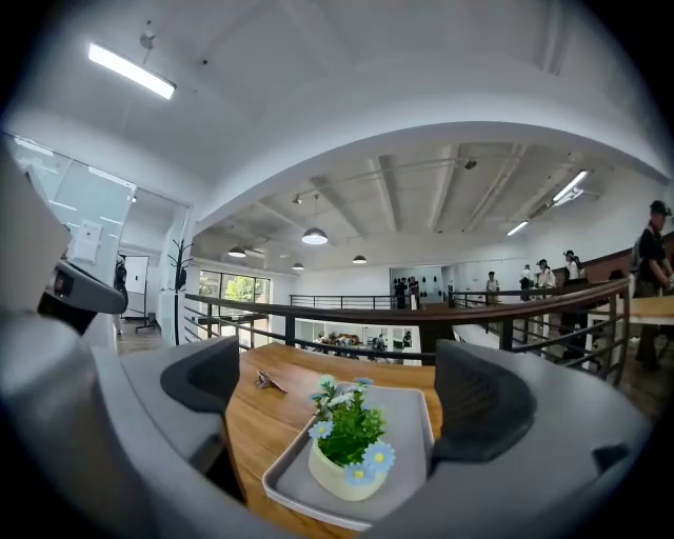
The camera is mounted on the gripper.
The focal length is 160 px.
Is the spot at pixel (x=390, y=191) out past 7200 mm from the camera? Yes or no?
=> no
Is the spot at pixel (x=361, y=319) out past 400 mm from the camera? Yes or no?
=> yes
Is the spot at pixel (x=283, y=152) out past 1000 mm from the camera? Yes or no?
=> yes
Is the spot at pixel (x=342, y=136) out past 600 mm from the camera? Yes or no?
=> yes
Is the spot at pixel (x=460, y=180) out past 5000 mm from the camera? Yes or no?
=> no
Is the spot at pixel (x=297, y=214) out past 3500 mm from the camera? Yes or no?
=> yes
